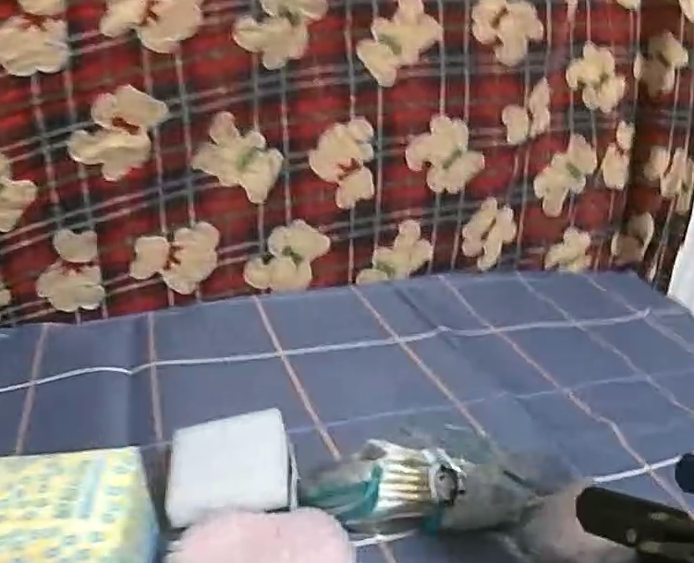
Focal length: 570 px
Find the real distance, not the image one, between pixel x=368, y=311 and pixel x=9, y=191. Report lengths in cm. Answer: roughly 30.6 cm
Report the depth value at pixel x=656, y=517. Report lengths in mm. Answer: Approximately 160 mm.
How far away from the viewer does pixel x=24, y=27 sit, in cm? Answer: Roughly 33.2 cm from the viewpoint.
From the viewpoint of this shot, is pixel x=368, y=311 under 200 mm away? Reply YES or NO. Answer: NO
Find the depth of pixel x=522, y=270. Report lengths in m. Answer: Its depth is about 0.587 m.
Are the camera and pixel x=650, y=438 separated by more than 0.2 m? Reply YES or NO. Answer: YES
